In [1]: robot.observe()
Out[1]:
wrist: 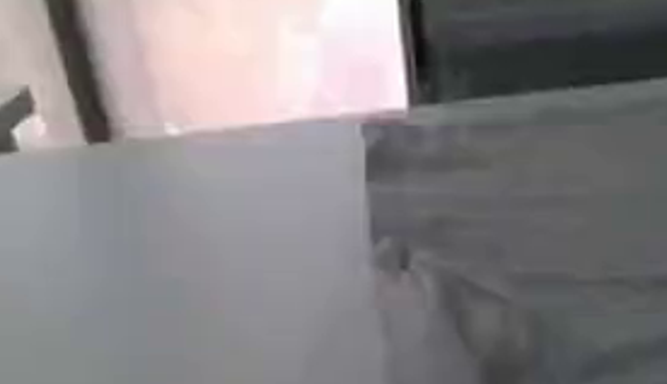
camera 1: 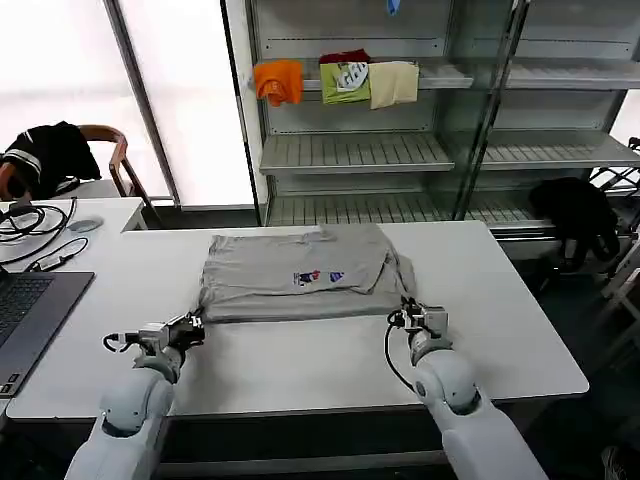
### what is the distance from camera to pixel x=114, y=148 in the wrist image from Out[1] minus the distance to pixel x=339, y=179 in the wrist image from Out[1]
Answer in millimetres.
103 mm

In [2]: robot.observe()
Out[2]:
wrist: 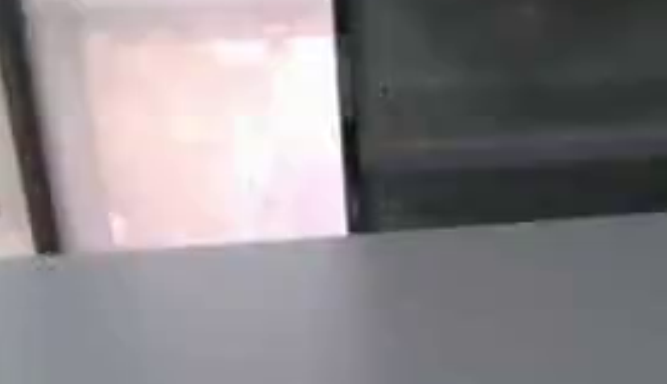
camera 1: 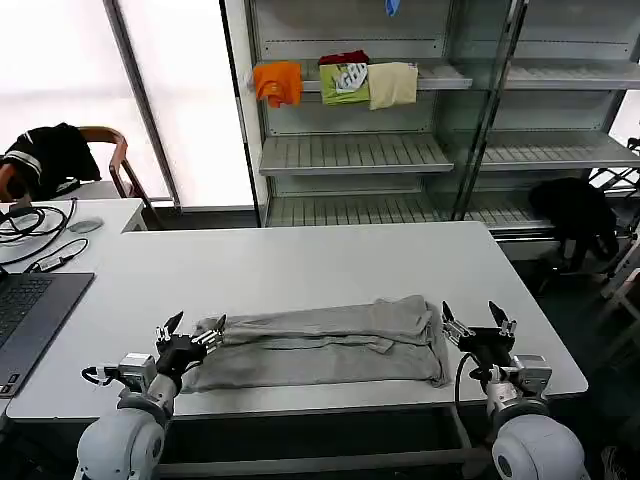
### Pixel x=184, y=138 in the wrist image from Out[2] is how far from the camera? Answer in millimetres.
1783 mm

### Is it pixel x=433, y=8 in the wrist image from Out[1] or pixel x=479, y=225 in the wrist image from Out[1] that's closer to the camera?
pixel x=479, y=225 in the wrist image from Out[1]

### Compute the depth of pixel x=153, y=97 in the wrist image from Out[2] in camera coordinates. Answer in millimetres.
1765 mm

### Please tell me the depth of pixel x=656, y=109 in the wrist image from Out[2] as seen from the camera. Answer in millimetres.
1274 mm

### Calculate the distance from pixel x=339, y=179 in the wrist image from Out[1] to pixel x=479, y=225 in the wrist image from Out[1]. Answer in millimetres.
107 mm

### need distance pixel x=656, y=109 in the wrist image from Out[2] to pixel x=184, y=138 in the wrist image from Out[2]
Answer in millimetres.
991 mm

